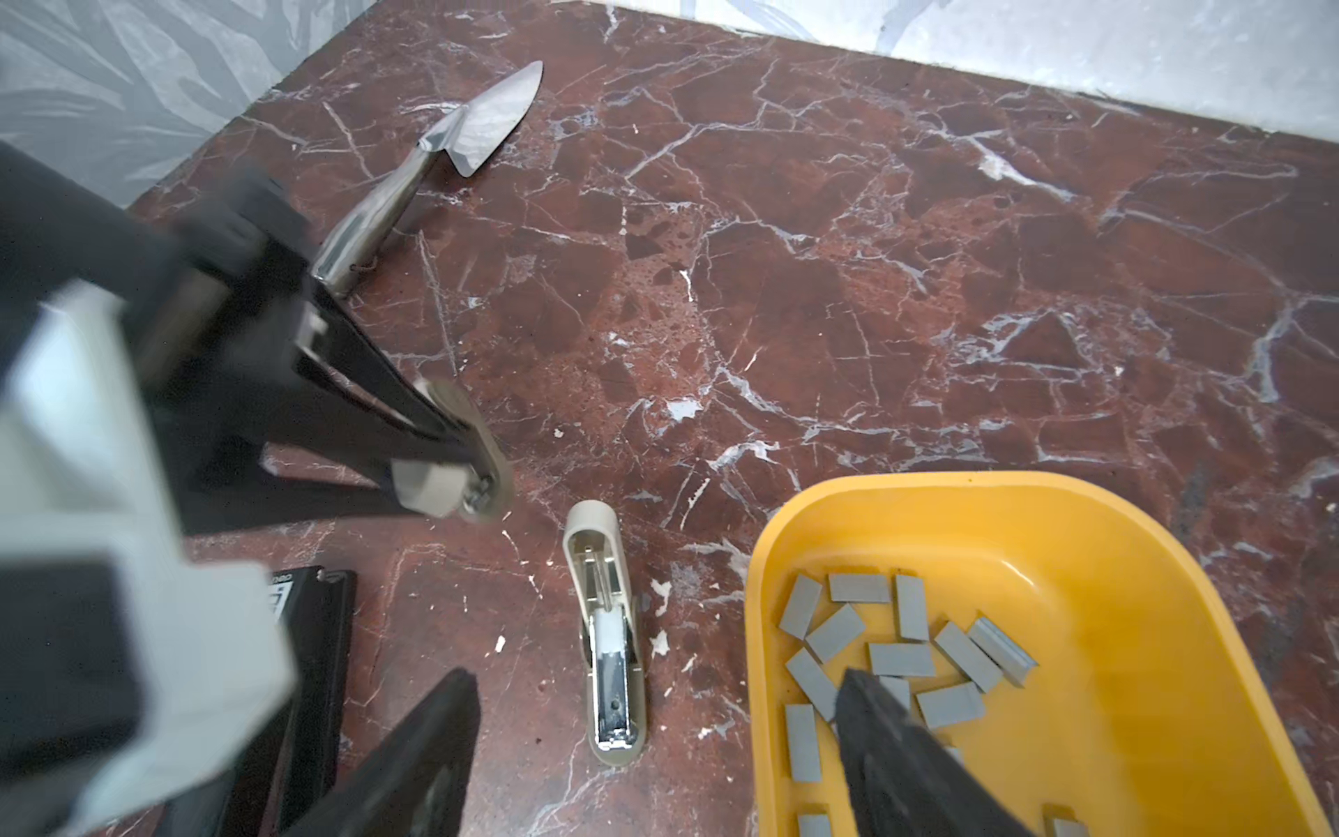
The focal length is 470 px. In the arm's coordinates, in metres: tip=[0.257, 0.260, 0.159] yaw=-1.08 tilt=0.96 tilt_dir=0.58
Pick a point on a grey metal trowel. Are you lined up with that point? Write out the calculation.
Grey metal trowel: pixel (464, 138)
Going straight down, the gripper lands at: (685, 690)
Offset right in the image ≈ -0.166 m
Offset up in the image ≈ 0.380 m
Image right, in the arm's axes = (cos(yaw), sin(yaw)) = (cos(-1.08), sin(-1.08)) = (0.471, -0.882)
Image up, in the arm's axes = (-sin(yaw), cos(yaw)) = (0.882, 0.471)
Move = offset right * image right + offset up * image up = -0.166 * (0.471, -0.882) + 0.380 * (0.882, 0.471) = (0.257, 0.325) m
New position = tip + move = (0.257, 0.260) + (0.257, 0.325) = (0.514, 0.585) m
Length of the move = sqrt(0.257^2 + 0.325^2) = 0.414 m
Lined up (within 0.02 m)? 0.414 >= 0.02, so no
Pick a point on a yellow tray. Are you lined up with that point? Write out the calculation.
Yellow tray: pixel (942, 485)
Going straight down, the gripper lands at: (685, 690)
Offset right in the image ≈ 0.110 m
Offset up in the image ≈ 0.068 m
Image right, in the arm's axes = (cos(yaw), sin(yaw)) = (cos(-1.08), sin(-1.08)) = (0.471, -0.882)
Image up, in the arm's axes = (-sin(yaw), cos(yaw)) = (0.882, 0.471)
Move = offset right * image right + offset up * image up = 0.110 * (0.471, -0.882) + 0.068 * (0.882, 0.471) = (0.112, -0.065) m
New position = tip + move = (0.257, 0.260) + (0.112, -0.065) = (0.369, 0.195) m
Length of the move = sqrt(0.112^2 + (-0.065)^2) = 0.129 m
Lined up (within 0.02 m)? 0.129 >= 0.02, so no
